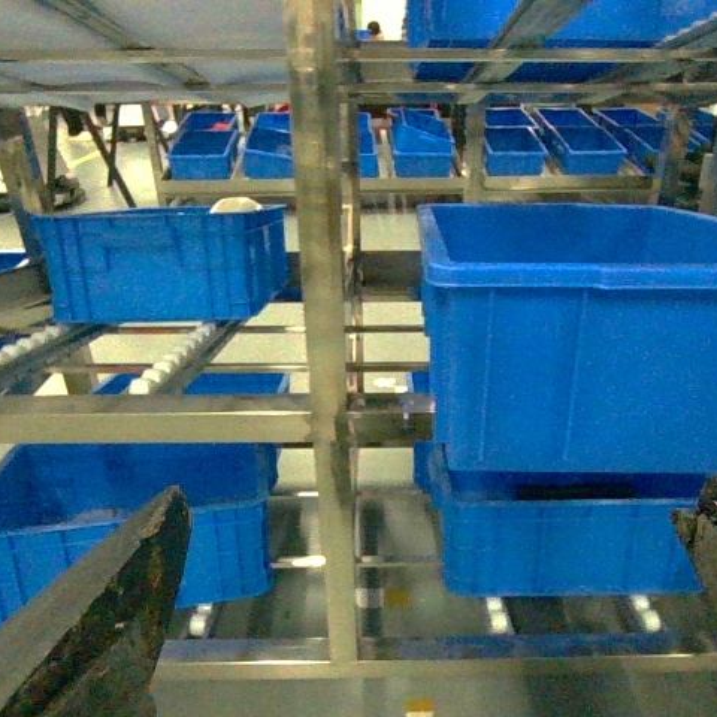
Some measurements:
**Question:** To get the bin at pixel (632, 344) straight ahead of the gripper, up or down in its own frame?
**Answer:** Down.

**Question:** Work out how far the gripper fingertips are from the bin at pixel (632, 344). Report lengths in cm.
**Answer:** 37.4 centimeters.

